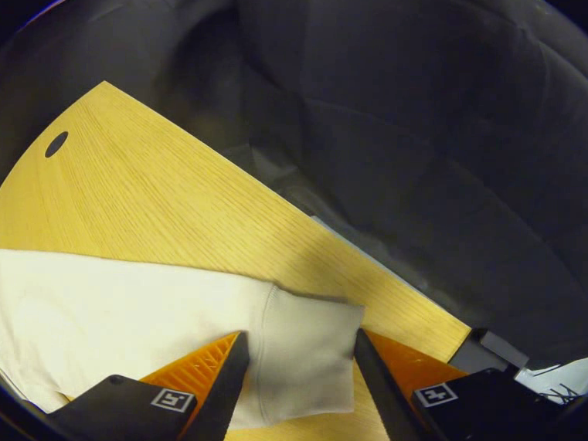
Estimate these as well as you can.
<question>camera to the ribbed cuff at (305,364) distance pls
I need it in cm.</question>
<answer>12.4</answer>
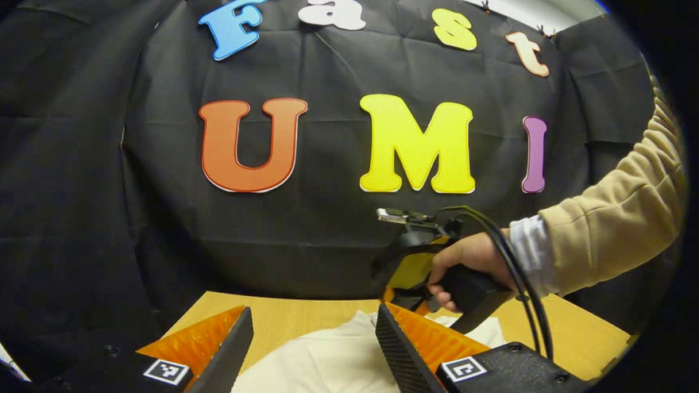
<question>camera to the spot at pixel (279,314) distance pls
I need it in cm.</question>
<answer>53.5</answer>
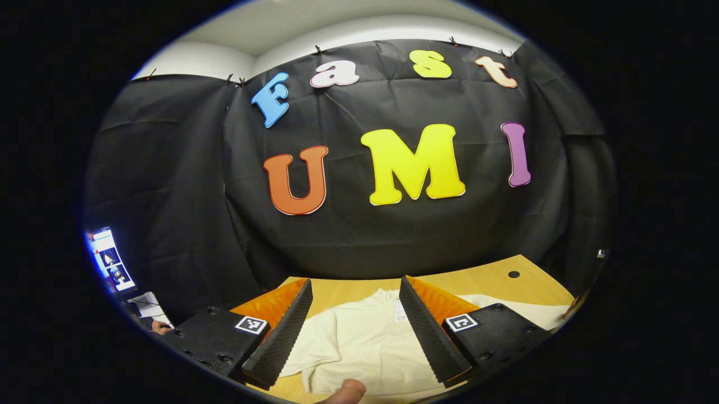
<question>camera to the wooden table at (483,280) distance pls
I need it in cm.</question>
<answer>47.3</answer>
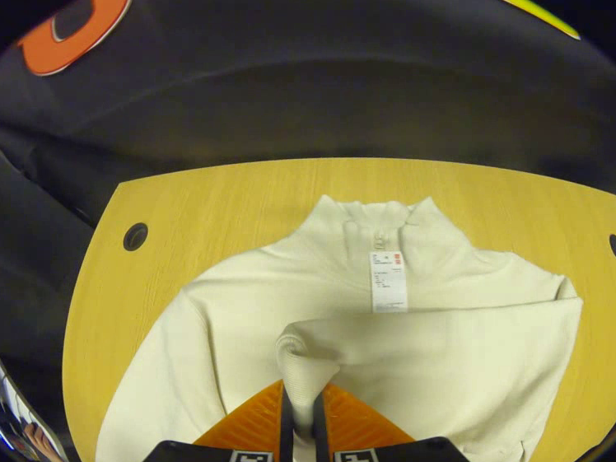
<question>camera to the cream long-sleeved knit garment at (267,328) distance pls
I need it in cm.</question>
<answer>26.3</answer>
